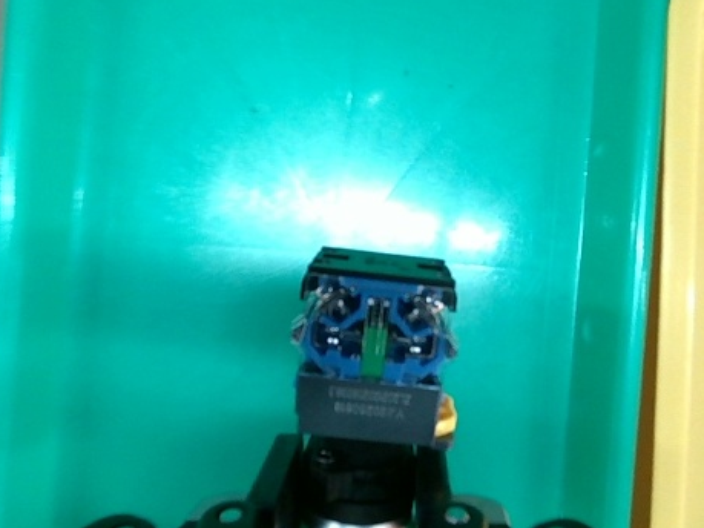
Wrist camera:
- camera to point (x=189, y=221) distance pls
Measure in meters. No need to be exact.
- 0.25 m
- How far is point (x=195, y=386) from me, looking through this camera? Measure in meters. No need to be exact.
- 0.25 m
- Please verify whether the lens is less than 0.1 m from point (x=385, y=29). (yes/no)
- no
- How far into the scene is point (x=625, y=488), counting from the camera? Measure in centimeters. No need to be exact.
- 23 cm
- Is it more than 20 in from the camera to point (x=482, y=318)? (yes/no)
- no
